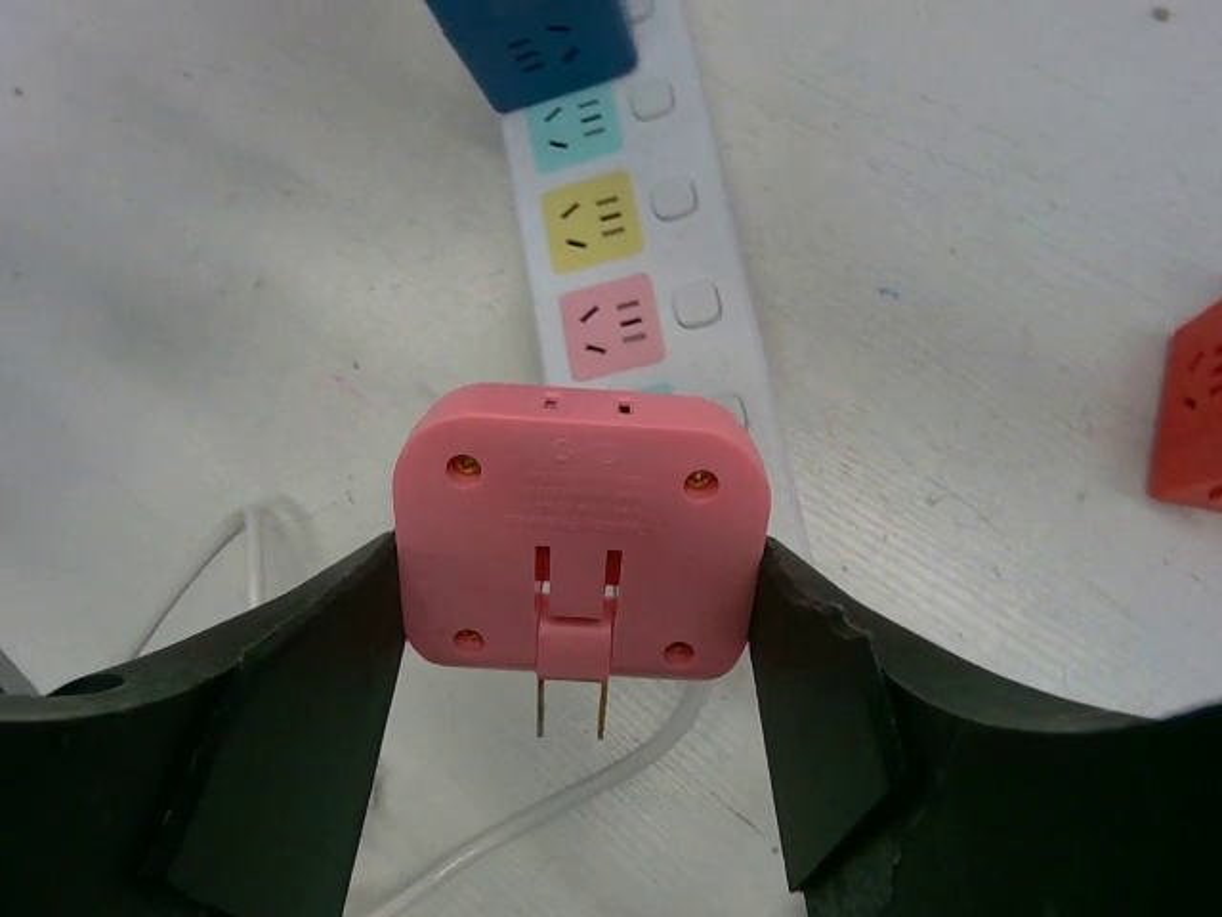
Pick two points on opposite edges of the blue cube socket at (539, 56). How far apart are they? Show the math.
Real size ≈ 6.3 cm
Opposite edges: (461, 56), (634, 56)
Size in the image = 634 − 461 = 173 px
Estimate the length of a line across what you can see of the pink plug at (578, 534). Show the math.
Real size ≈ 5.5 cm
Opposite edges: (570, 679), (587, 391)
Size in the image = √((587 − 570)² + (679 − 391)²) = 289 px
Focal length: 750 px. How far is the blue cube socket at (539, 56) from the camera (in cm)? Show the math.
Depth = focal length × real size / size in the image = 750 × 6.3 / 173 = 27.3 cm
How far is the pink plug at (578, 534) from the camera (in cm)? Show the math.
Depth = focal length × real size / size in the image = 750 × 5.5 / 289 = 14.3 cm
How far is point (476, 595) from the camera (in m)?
0.136
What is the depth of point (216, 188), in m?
0.354
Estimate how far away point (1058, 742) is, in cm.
4.5
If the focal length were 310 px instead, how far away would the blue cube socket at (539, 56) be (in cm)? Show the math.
Depth = focal length × real size / size in the image = 310 × 6.3 / 173 = 11.3 cm
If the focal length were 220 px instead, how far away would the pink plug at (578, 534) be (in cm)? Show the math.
Depth = focal length × real size / size in the image = 220 × 5.5 / 289 = 4.2 cm
